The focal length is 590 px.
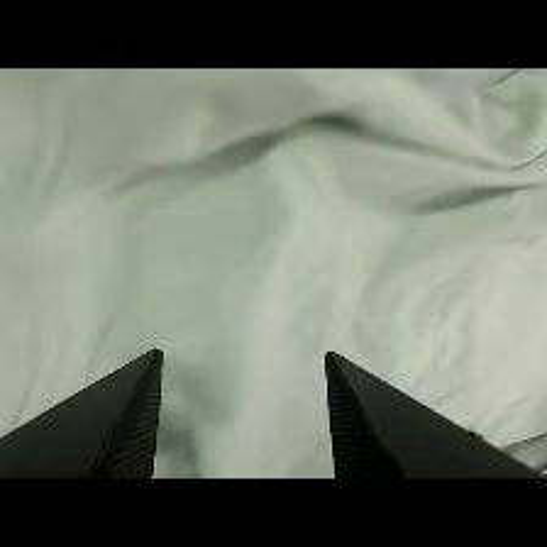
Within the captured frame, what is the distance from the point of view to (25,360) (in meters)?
0.239

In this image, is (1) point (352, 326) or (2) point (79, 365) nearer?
(2) point (79, 365)

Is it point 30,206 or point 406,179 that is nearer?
point 30,206

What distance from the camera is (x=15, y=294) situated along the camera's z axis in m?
0.226

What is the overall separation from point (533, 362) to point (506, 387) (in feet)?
0.118

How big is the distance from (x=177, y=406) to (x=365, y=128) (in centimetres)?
17.1

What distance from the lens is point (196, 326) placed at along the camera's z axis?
28.5 cm

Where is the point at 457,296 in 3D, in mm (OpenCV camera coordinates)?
(142, 10, 409)

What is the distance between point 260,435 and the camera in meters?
0.344

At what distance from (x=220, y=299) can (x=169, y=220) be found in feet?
0.172

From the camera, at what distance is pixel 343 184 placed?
0.304 meters

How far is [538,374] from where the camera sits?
0.539 metres

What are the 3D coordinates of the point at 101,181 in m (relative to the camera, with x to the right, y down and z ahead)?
(-0.060, -0.039, 0.229)

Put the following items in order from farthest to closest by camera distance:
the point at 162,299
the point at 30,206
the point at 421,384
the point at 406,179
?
1. the point at 421,384
2. the point at 406,179
3. the point at 162,299
4. the point at 30,206

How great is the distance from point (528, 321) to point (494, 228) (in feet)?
0.404

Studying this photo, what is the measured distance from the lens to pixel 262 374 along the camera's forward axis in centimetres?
32.5

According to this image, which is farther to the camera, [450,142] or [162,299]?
[450,142]

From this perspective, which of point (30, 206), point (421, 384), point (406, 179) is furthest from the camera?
point (421, 384)

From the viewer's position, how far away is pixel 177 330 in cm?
27.9

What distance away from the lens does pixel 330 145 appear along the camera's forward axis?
29.0cm

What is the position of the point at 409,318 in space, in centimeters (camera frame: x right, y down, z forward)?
(10.1, 2.3, 38.6)

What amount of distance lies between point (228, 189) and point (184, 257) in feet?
0.120

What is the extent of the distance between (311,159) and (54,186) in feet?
0.408
